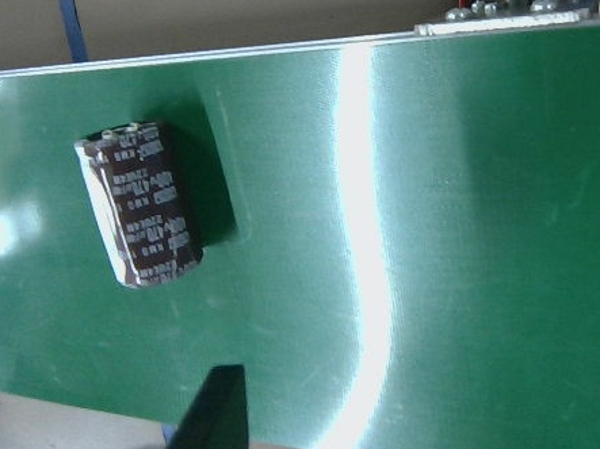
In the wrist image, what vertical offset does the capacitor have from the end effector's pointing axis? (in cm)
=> Up 4.8 cm
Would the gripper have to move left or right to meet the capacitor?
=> Left
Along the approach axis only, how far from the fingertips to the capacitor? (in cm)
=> Around 5.6 cm
